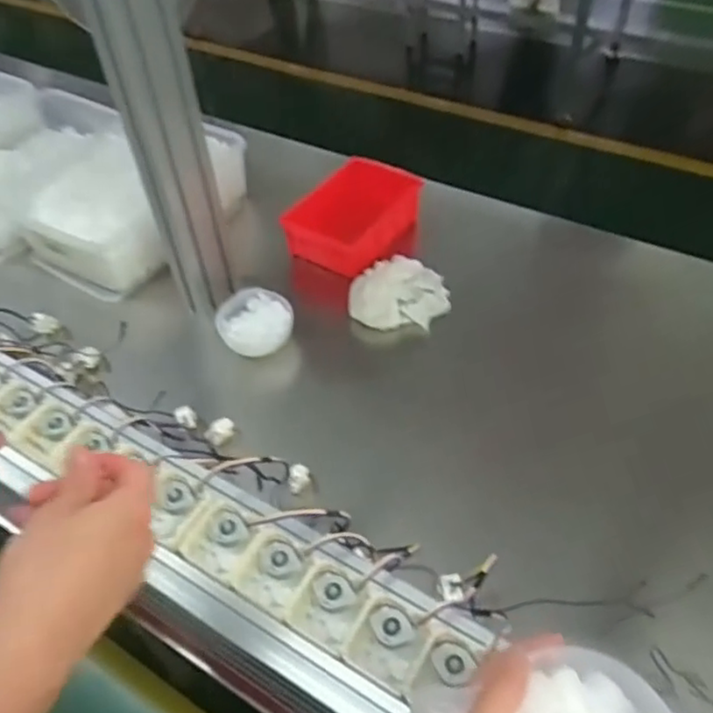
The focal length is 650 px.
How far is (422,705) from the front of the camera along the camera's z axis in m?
0.440

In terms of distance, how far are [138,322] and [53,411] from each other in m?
0.333

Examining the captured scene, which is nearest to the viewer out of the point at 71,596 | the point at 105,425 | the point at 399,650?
the point at 71,596

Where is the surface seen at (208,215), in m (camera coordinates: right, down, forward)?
(-0.193, -0.184, 0.851)

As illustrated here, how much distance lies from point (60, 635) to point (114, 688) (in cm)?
104.4

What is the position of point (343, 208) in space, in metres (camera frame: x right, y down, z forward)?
(-0.019, -0.219, 0.970)

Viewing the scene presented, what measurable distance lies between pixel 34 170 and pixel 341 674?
3.126 ft

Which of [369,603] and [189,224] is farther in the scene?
[189,224]

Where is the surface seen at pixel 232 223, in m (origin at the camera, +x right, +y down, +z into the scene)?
(-0.212, -0.227, 1.116)

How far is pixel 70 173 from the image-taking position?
40.86 inches

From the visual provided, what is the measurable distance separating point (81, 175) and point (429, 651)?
0.892 meters

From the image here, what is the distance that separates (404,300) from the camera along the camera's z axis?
890mm

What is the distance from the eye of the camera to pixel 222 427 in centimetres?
76.0

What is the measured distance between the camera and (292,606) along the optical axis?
481 mm

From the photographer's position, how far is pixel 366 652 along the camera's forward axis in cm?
46.4

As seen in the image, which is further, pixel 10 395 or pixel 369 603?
pixel 10 395

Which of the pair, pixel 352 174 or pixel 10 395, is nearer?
pixel 10 395

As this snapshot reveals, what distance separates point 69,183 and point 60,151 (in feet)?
0.502

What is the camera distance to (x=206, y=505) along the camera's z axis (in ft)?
1.777

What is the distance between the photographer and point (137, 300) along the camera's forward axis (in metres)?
0.947

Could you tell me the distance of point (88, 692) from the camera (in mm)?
1180

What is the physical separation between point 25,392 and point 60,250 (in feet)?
1.212

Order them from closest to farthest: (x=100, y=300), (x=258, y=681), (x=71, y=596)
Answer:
(x=71, y=596)
(x=258, y=681)
(x=100, y=300)
